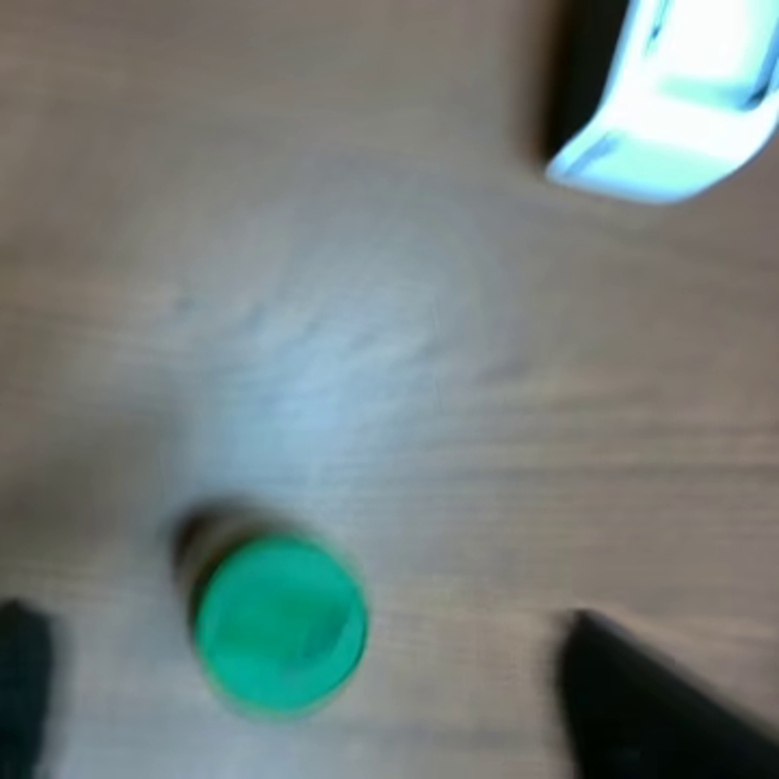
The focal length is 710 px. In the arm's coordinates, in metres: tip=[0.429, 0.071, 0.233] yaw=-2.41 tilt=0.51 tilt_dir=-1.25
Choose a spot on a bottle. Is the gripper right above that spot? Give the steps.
Bottle: pixel (280, 624)
Spot straight below the gripper: (182, 467)
Error right in the picture ~ 0.031 m
Error up in the picture ~ -0.049 m
Picture right, in the arm's axes = (cos(yaw), sin(yaw)) = (cos(-2.41), sin(-2.41)) = (-0.744, -0.668)
Picture up, in the arm's axes = (-sin(yaw), cos(yaw)) = (0.668, -0.744)
Move = error right * picture right + error up * picture up = 0.031 * (-0.744, -0.668) + (-0.049) * (0.668, -0.744) = (-0.056, 0.016) m
Target = tip + move = (0.429, 0.071) + (-0.056, 0.016) = (0.373, 0.087) m
Length of the move = sqrt((-0.056)**2 + 0.016**2) = 0.058 m
Lined up (within 0.02 m)? 0.058 >= 0.02, so no
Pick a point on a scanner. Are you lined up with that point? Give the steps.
Scanner: pixel (684, 87)
Spot straight below the gripper: (182, 467)
Error right in the picture ~ 0.223 m
Error up in the picture ~ 0.178 m
Picture right, in the arm's axes = (cos(yaw), sin(yaw)) = (cos(-2.41), sin(-2.41)) = (-0.744, -0.668)
Picture up, in the arm's axes = (-sin(yaw), cos(yaw)) = (0.668, -0.744)
Move = error right * picture right + error up * picture up = 0.223 * (-0.744, -0.668) + 0.178 * (0.668, -0.744) = (-0.047, -0.281) m
Target = tip + move = (0.429, 0.071) + (-0.047, -0.281) = (0.382, -0.210) m
Length of the move = sqrt((-0.047)**2 + (-0.281)**2) = 0.285 m
Lined up (within 0.02 m)? 0.285 >= 0.02, so no
